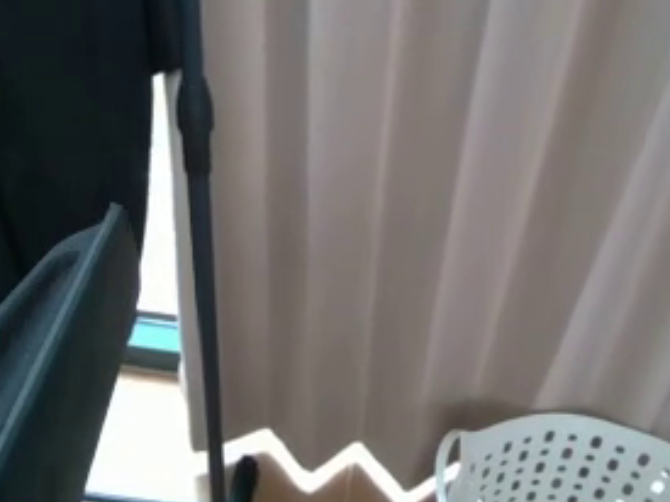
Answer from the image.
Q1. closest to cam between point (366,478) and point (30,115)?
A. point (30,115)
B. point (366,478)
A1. A. point (30,115)

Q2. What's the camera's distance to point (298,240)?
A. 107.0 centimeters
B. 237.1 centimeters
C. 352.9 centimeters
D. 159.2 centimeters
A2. A. 107.0 centimeters

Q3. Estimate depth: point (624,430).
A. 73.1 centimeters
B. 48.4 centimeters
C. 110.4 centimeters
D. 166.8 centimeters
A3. C. 110.4 centimeters

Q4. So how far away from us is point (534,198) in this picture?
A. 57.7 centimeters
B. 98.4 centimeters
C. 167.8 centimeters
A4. B. 98.4 centimeters

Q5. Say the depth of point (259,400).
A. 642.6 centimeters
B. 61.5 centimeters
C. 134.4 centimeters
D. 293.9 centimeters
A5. C. 134.4 centimeters

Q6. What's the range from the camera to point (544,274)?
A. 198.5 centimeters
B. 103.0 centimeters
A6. B. 103.0 centimeters

